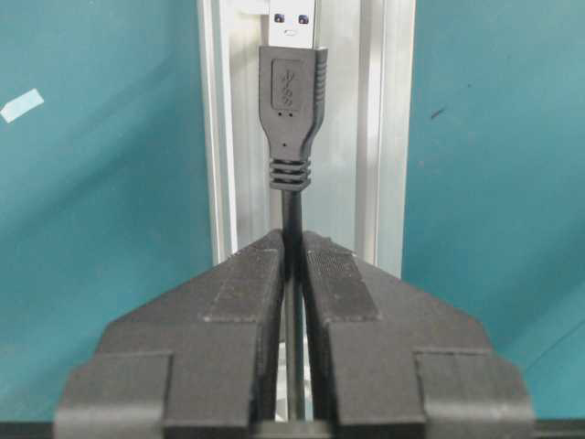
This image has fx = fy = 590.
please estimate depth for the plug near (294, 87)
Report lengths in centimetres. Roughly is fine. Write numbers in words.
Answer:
Fourteen centimetres
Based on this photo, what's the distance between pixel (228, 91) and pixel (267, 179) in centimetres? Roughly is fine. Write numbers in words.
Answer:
Three centimetres
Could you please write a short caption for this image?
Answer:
A gripper holding a black USB cable against a blue-green background.
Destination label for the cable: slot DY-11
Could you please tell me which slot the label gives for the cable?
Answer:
Slot DY-11
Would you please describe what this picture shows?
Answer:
Dark gripper fingers hold a black USB cable upright, with its metal connector at the top, in front of a pale vertical strip and a blue-green surface.
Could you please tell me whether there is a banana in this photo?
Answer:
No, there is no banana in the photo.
